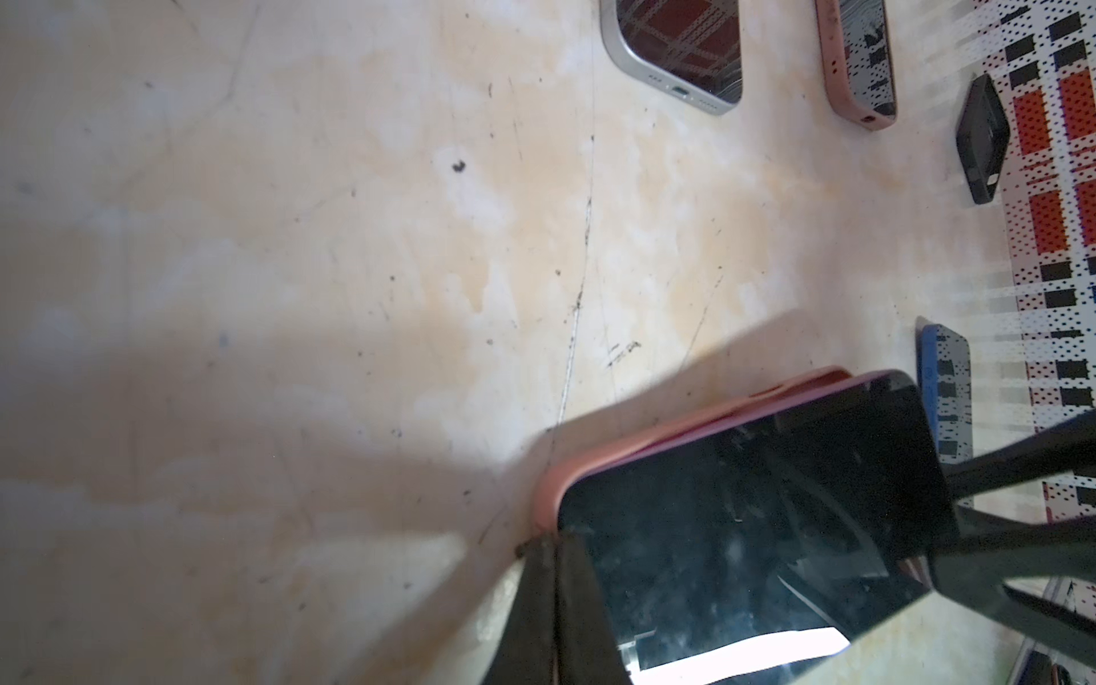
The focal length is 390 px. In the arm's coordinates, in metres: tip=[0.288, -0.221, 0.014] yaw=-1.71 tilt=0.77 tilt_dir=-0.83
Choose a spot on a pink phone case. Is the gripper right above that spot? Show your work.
Pink phone case: pixel (592, 460)
Going straight down, the gripper lands at: (527, 543)
Offset right in the picture ≈ 0.016 m
Offset up in the picture ≈ 0.020 m
Picture right, in the arm's axes = (cos(yaw), sin(yaw)) = (cos(-1.71), sin(-1.71)) = (-0.139, -0.990)
Picture up, in the arm's axes = (-sin(yaw), cos(yaw)) = (0.990, -0.139)
Move = offset right × picture right + offset up × picture up = 0.016 × (-0.139, -0.990) + 0.020 × (0.990, -0.139) = (0.018, -0.019) m
New position = tip + move = (0.288, -0.221) + (0.018, -0.019) = (0.306, -0.240) m
Distance to move = √(0.018² + (-0.019)²) = 0.026 m
Lined up (within 0.02 m)? 0.026 ≥ 0.02, so no
